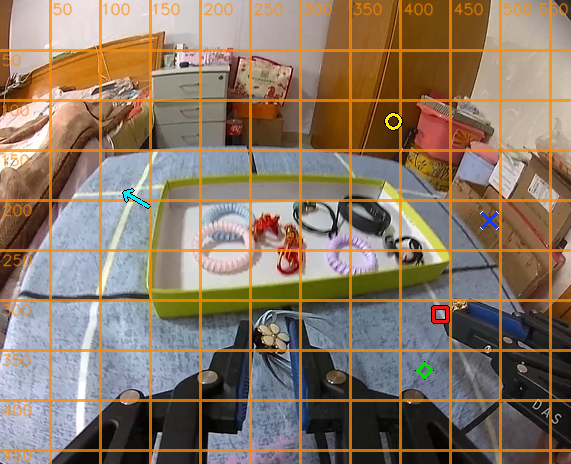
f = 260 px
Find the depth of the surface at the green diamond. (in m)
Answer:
The depth at the surface at the green diamond is 0.164 metres.
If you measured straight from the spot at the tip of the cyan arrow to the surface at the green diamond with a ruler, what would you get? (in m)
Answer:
Between the spot at the tip of the cyan arrow and the surface at the green diamond, the distance is 0.377 metres.
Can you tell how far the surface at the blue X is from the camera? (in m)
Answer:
The distance from the camera to the surface at the blue X is 0.572 metres.
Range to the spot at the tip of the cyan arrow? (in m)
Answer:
In camera coordinates, the spot at the tip of the cyan arrow has a depth of 0.279 metres.
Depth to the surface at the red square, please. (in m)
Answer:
From the lens, the surface at the red square is about 0.211 metres away.
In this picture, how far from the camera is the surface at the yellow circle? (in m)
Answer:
From the viewpoint of this photo, the surface at the yellow circle is 1.018 metres away.
